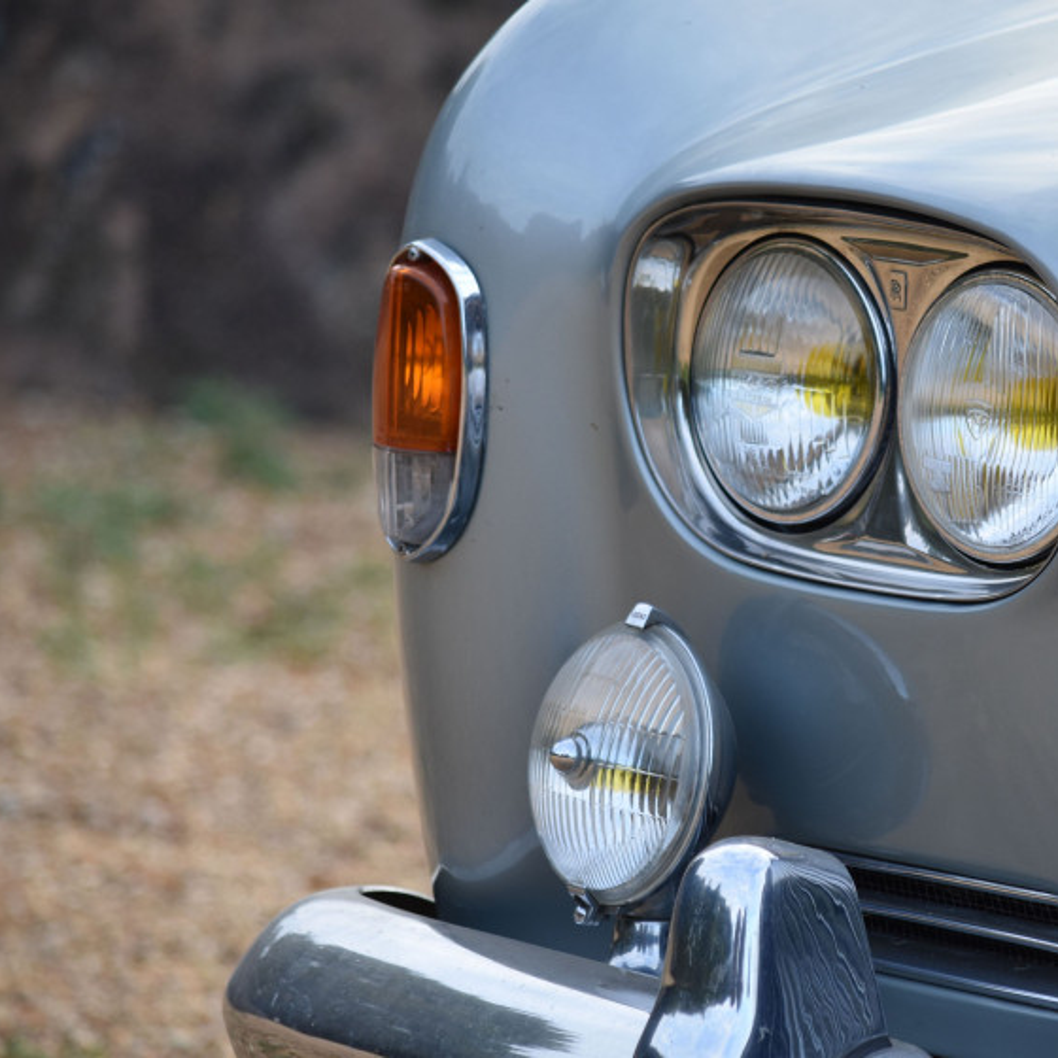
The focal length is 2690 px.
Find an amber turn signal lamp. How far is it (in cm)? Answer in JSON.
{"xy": [427, 399], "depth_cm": 142.2}
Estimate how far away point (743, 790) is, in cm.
137.1
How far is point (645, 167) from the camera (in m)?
1.37
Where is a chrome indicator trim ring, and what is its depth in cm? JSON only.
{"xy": [469, 405], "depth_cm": 140.4}
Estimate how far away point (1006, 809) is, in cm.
128.8
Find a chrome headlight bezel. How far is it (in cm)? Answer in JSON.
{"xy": [885, 494], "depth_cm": 134.3}
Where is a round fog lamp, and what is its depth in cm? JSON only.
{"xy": [628, 760], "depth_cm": 132.2}
